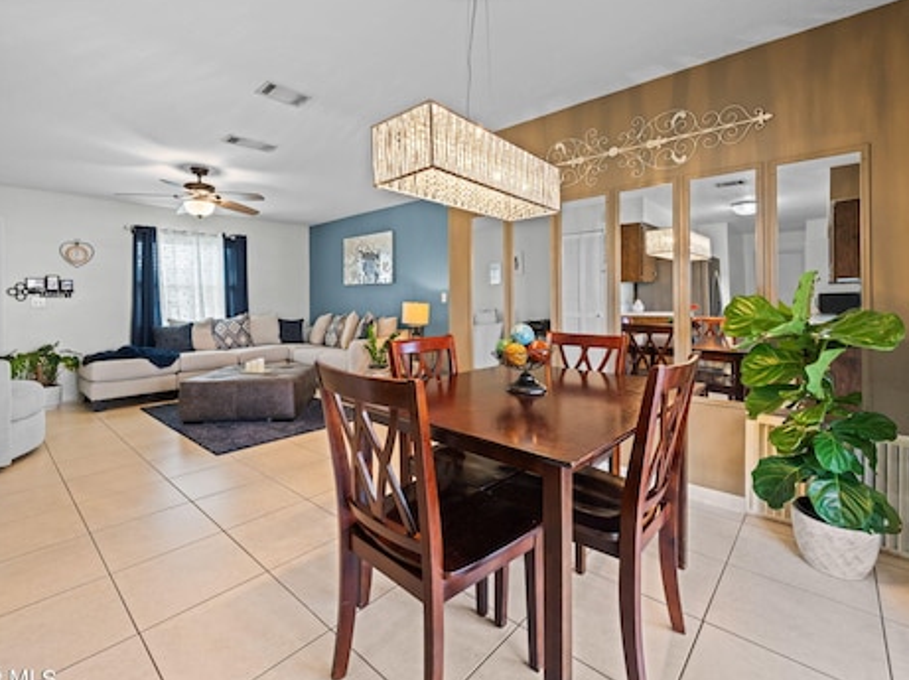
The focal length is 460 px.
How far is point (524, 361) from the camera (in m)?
1.988
